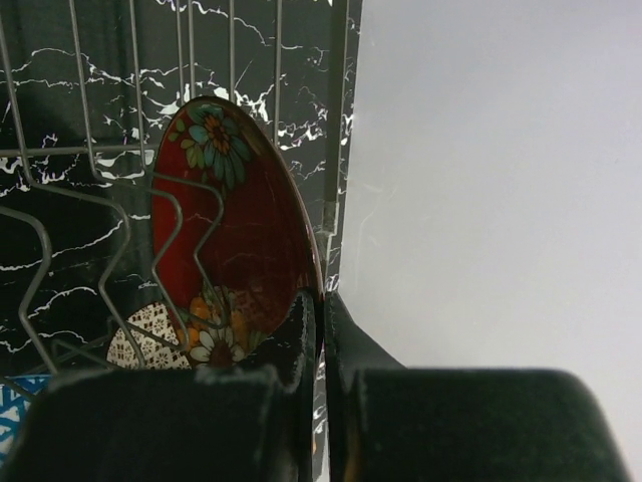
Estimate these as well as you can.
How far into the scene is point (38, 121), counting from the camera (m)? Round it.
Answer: 0.20m
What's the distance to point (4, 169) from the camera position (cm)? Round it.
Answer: 19cm
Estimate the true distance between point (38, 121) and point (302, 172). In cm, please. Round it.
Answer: 26cm
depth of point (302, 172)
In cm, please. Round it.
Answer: 43cm
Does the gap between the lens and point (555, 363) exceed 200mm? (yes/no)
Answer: yes
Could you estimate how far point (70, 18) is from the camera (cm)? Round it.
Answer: 20cm
